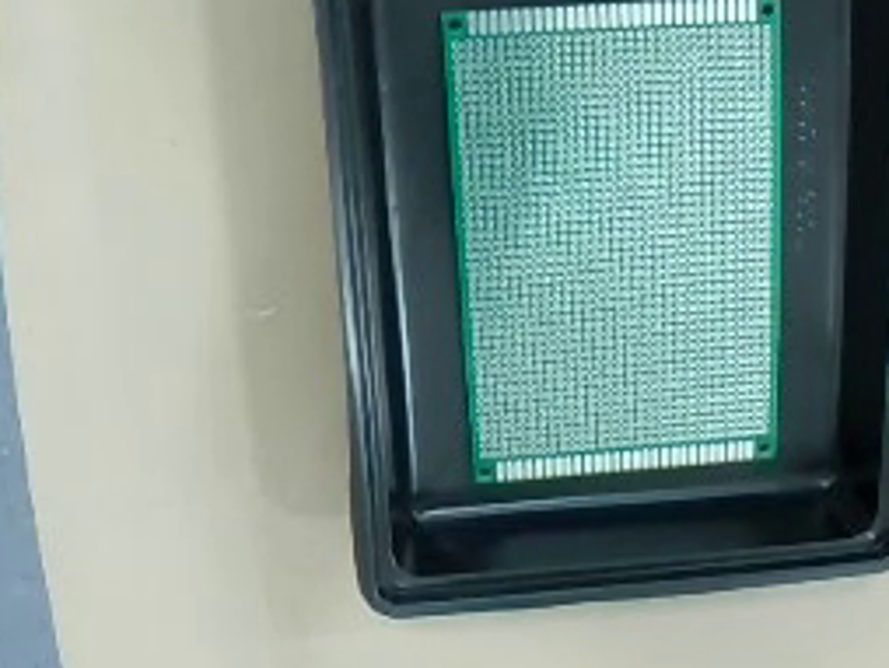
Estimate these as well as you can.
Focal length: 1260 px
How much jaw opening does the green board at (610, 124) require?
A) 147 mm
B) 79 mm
B) 79 mm
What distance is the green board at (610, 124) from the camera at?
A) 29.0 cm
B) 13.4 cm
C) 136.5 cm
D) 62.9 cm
A) 29.0 cm
